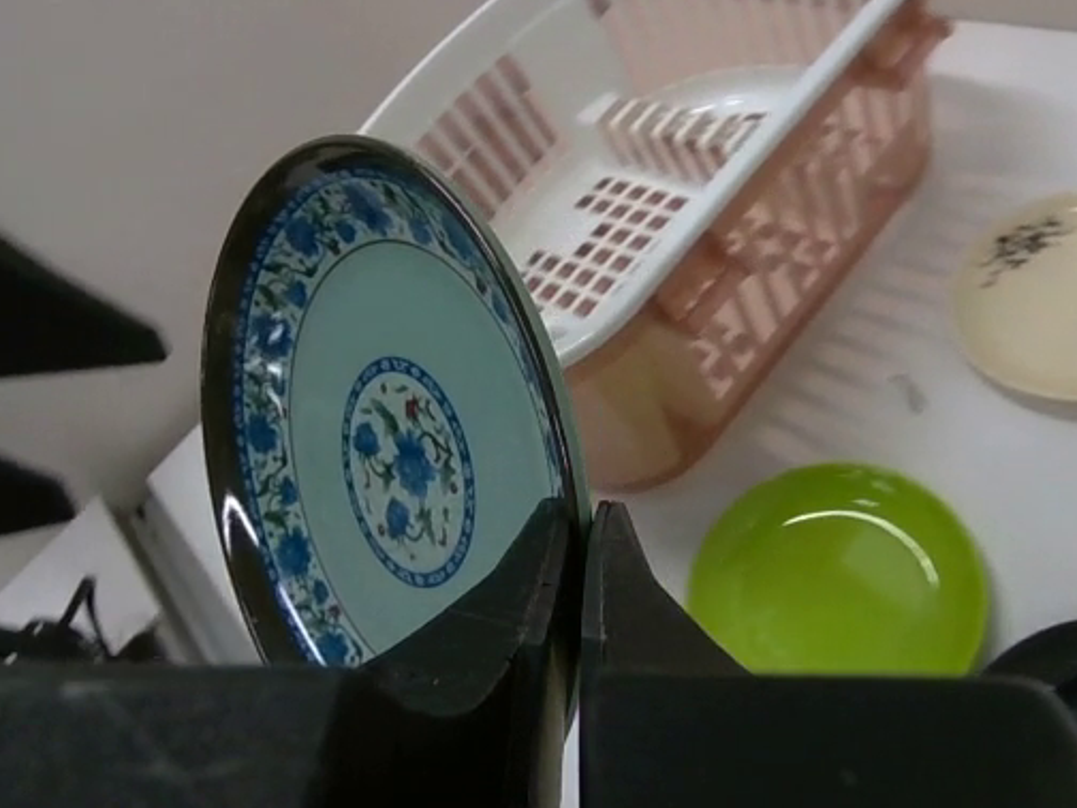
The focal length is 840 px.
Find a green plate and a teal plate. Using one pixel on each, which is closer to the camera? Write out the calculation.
Green plate: at (838, 567), depth ~ 43.5 cm
Teal plate: at (392, 426), depth ~ 19.6 cm
Depths: 19.6 < 43.5
Answer: teal plate
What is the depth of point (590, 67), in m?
0.670
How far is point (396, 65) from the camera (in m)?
0.787
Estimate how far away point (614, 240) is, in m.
0.648
